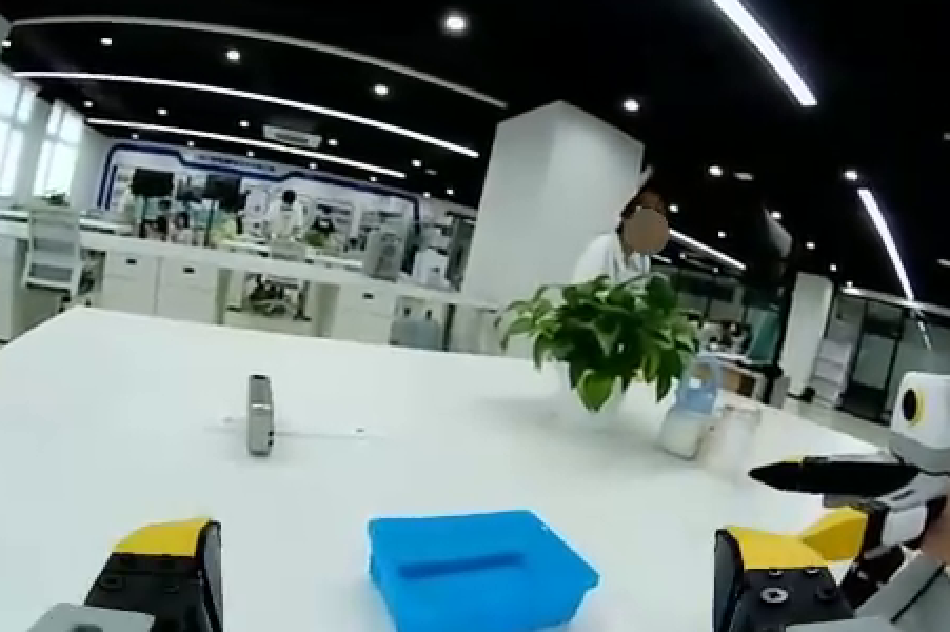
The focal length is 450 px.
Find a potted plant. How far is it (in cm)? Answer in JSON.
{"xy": [620, 336], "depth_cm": 76.1}
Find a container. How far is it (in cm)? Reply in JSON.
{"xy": [483, 578], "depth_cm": 35.8}
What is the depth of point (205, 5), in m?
2.298
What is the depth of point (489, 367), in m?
1.221
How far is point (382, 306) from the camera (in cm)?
279.5
